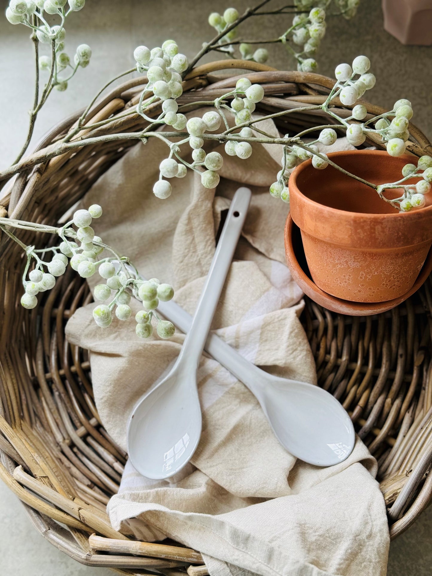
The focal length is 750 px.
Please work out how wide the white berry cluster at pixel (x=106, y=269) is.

I'd say 2.6 inches.

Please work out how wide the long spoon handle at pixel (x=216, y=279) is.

I'd say 0.6 inches.

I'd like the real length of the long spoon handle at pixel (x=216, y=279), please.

Maybe 5.8 inches.

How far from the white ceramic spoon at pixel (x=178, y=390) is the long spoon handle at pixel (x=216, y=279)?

Looks like 3.7 inches.

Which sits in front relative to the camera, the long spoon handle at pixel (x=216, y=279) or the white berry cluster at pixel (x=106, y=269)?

Closer: the white berry cluster

